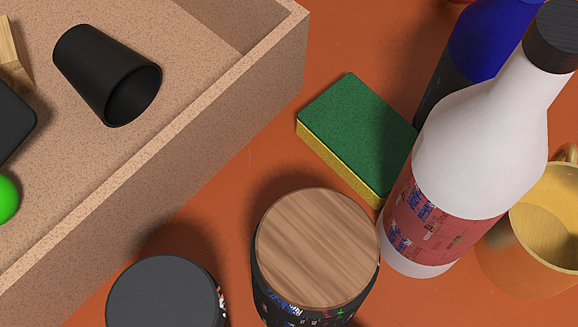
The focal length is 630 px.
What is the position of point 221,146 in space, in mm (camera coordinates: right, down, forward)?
(-57, -15, 534)

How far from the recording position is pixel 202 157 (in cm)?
51.6

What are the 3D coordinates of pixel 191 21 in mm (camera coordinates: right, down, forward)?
(-98, -144, 634)

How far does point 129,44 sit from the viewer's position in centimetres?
61.9

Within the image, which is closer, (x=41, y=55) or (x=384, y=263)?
(x=384, y=263)

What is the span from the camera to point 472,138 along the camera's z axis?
0.346 m

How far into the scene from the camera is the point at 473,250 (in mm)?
547

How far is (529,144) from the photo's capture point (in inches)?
13.40

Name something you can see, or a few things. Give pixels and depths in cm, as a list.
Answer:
- jar (313,259): 40.2 cm
- mug (542,233): 55.1 cm
- bottle (479,151): 34.7 cm
- sponge (358,137): 54.9 cm

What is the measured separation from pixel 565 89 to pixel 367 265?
0.341 meters

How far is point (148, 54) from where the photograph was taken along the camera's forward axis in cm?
61.6

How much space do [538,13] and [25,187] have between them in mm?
448

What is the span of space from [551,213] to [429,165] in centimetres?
24.0

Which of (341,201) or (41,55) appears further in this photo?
(41,55)

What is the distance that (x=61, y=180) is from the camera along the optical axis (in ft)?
1.826

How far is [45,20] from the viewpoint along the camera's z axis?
0.628m

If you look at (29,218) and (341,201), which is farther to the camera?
(29,218)

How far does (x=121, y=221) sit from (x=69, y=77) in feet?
0.519
